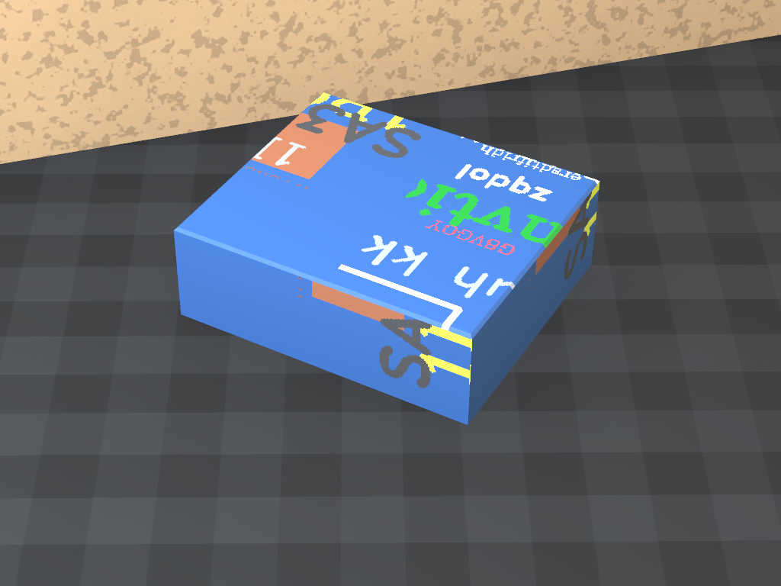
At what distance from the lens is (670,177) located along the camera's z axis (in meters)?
0.511

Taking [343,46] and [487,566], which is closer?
[487,566]

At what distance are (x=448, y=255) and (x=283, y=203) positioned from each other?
0.151 ft

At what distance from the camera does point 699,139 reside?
0.526 metres

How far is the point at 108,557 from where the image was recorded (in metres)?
0.398

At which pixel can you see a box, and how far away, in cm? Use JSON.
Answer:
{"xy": [389, 253], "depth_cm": 43.6}

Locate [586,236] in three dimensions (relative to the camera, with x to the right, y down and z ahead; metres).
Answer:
(0.051, -0.015, 0.466)

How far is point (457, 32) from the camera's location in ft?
1.734

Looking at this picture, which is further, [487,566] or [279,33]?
[279,33]

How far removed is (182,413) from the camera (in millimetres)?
433

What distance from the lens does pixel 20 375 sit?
44.4cm

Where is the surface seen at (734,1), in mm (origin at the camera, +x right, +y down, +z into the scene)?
(106, -90, 553)

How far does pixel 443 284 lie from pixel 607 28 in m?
0.151

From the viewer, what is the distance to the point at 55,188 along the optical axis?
0.504 metres

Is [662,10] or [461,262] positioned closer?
[461,262]

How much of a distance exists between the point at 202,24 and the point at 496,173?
0.099 meters

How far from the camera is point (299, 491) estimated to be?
414mm

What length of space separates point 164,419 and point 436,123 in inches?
5.70
